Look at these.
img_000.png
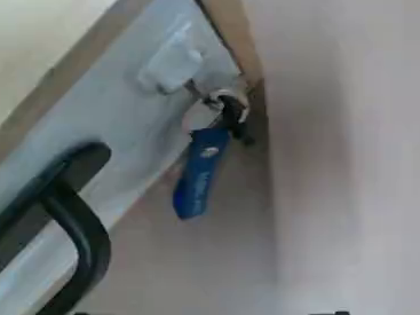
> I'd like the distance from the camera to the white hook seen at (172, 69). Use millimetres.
Roughly 139 mm.
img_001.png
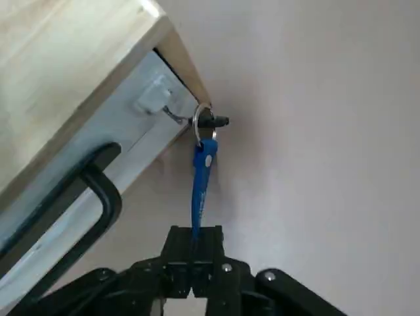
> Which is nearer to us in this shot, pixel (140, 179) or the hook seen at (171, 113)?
The hook seen at (171, 113), it seems.
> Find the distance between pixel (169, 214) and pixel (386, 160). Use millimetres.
They're about 260 mm apart.
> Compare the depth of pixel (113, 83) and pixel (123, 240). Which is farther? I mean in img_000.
Pixel (123, 240), I'd say.
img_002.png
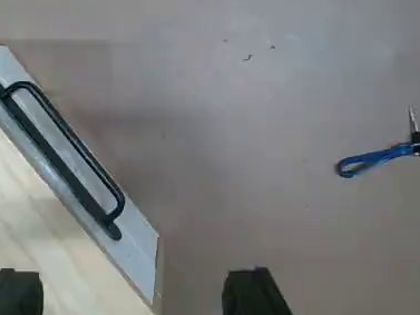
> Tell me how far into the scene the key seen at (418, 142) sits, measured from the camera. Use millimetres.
Roughly 602 mm from the viewpoint.
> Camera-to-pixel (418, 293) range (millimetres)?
642 mm or so.
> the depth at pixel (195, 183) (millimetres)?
Depth: 588 mm.
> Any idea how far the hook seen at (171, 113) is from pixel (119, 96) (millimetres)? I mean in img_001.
About 60 mm apart.
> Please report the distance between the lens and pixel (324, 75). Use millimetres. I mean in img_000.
Approximately 288 mm.
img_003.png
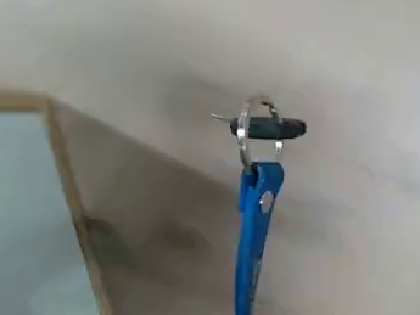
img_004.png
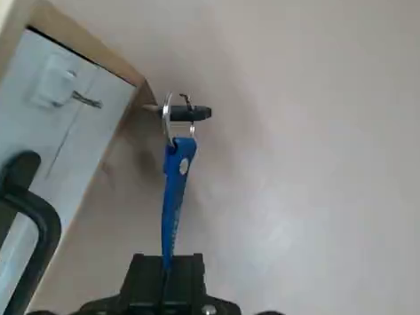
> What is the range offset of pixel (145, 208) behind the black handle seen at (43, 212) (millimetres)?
The gap is 163 mm.
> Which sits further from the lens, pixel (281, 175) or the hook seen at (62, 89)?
The more distant is pixel (281, 175).
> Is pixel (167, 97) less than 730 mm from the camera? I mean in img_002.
Yes
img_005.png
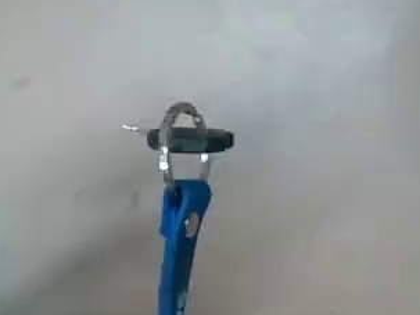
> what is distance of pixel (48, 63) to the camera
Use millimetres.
Its depth is about 345 mm.
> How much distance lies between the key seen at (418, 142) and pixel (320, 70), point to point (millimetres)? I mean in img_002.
Roughly 165 mm.
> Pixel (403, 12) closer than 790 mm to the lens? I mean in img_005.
Yes
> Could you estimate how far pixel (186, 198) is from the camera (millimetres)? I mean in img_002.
Somewhere near 591 mm.
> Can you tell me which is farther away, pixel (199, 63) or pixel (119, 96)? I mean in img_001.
That's pixel (199, 63).
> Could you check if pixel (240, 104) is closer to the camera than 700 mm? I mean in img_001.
Yes
